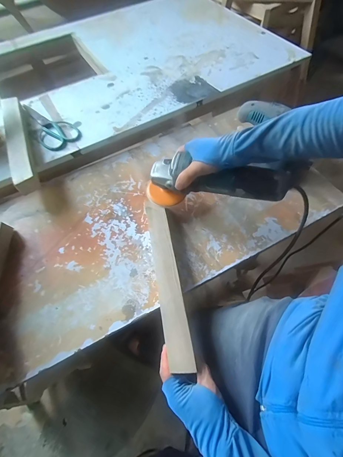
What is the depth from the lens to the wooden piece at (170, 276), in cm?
47.5
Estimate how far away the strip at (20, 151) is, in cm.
63.9
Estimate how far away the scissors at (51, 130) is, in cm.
69.5
